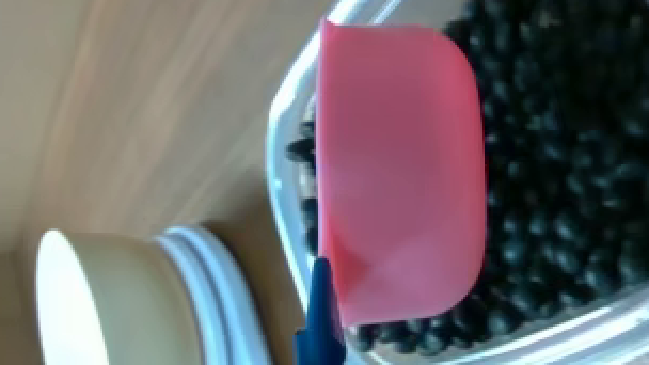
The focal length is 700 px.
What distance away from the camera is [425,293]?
137mm

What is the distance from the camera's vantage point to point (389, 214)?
0.13 meters

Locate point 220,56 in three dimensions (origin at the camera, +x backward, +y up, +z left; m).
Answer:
(-0.438, 0.077, 0.064)

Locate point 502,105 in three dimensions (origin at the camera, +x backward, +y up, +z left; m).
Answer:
(-0.201, 0.022, -0.052)

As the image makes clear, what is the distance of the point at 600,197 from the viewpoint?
0.606 feet

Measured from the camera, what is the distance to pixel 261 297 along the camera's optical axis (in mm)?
428

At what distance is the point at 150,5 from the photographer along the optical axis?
52.6 centimetres

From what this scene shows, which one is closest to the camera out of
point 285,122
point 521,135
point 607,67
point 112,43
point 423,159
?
point 423,159

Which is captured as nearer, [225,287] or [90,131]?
[225,287]

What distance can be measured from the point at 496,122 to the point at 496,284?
4.8 centimetres

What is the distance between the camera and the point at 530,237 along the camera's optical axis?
195 mm

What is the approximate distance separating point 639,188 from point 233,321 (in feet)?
0.94

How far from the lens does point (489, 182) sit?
20.3 centimetres

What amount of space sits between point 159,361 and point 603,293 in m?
0.27

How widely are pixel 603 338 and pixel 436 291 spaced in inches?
1.64

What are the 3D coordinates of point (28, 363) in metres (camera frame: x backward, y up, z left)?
(-1.117, -0.297, 0.482)

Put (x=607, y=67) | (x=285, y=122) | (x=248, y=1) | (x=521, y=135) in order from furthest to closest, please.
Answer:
(x=248, y=1), (x=285, y=122), (x=521, y=135), (x=607, y=67)

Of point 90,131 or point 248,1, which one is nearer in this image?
point 248,1

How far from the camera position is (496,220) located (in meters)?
0.20

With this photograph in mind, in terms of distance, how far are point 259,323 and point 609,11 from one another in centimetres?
30.9

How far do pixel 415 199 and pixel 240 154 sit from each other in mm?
306

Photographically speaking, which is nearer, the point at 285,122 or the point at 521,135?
the point at 521,135

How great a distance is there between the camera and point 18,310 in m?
1.15
